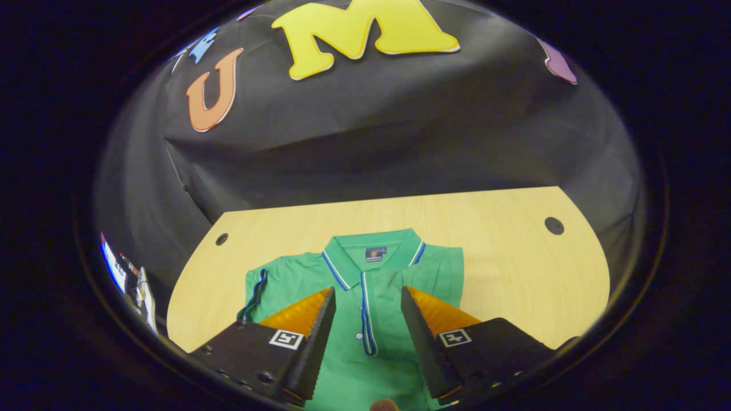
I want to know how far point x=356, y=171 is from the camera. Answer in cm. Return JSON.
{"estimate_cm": 42.7}
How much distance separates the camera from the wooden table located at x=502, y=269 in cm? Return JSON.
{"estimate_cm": 21.3}
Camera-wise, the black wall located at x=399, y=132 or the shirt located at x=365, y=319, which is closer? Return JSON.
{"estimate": "shirt"}
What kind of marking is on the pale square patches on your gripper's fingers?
They have black-and-white square marker patterns on them.
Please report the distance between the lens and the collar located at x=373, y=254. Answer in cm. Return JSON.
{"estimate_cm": 29.8}
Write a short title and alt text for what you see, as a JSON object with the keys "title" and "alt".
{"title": "Gripper Over a Green Polo Shirt", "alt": "Fisheye view of two gripper fingers over a green polo shirt on a light wooden table, with colourful letters on a black backdrop behind."}
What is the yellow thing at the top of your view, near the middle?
It is a large yellow letter shaped like an M.
